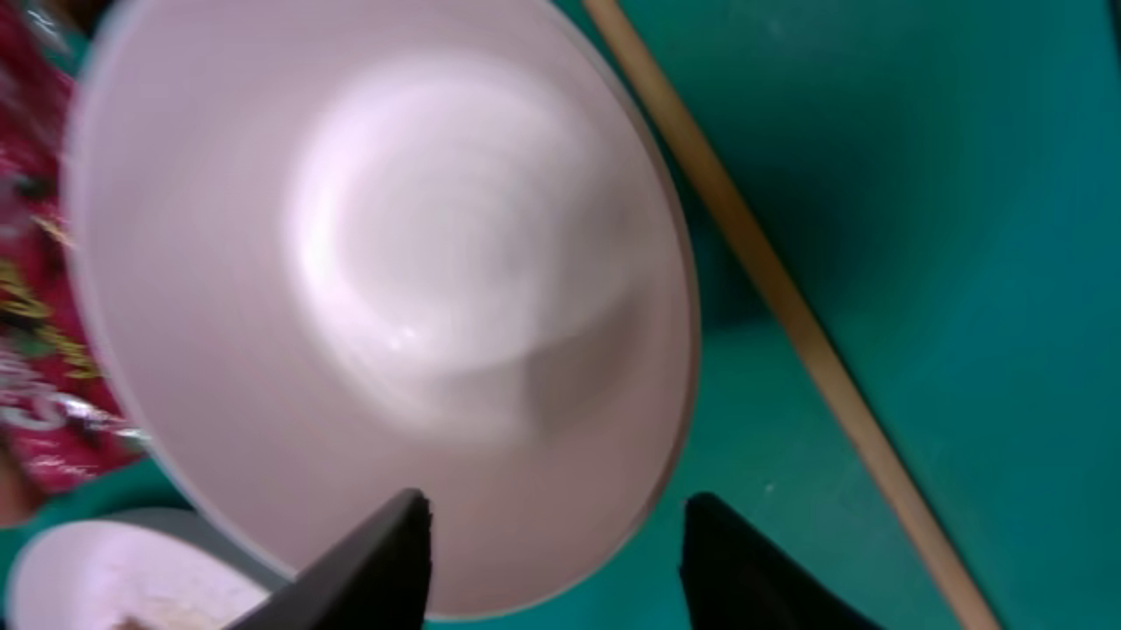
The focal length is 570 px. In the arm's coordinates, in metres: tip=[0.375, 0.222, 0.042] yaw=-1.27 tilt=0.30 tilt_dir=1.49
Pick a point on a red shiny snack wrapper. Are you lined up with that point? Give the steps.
Red shiny snack wrapper: at (63, 426)
Going straight down, the gripper lands at: (599, 422)
Gap right in the picture ≈ -0.142 m
Gap up in the picture ≈ -0.015 m
Picture right, in the arm's axes = (cos(yaw), sin(yaw)) = (cos(-1.27), sin(-1.27)) = (0.296, -0.955)
Picture up, in the arm's axes = (-sin(yaw), cos(yaw)) = (0.955, 0.296)
Move = gap right × picture right + gap up × picture up = -0.142 × (0.296, -0.955) + (-0.015) × (0.955, 0.296) = (-0.056, 0.131) m
Target = tip + move = (0.375, 0.222) + (-0.056, 0.131) = (0.319, 0.353) m
Length of the move = √((-0.056)² + 0.131²) = 0.142 m
Lined up (within 0.02 m)? 0.142 ≥ 0.02, so no
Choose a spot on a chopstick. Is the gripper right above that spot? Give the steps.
Chopstick: at (697, 160)
Going straight down, the gripper lands at: (599, 422)
Gap right in the picture ≈ 0.017 m
Gap up in the picture ≈ 0.057 m
Picture right, in the arm's axes = (cos(yaw), sin(yaw)) = (cos(-1.27), sin(-1.27)) = (0.296, -0.955)
Picture up, in the arm's axes = (-sin(yaw), cos(yaw)) = (0.955, 0.296)
Move = gap right × picture right + gap up × picture up = 0.017 × (0.296, -0.955) + 0.057 × (0.955, 0.296) = (0.059, 0.001) m
Target = tip + move = (0.375, 0.222) + (0.059, 0.001) = (0.434, 0.223) m
Length of the move = √(0.059² + 0.001²) = 0.059 m
Lined up (within 0.02 m)? 0.059 ≥ 0.02, so no
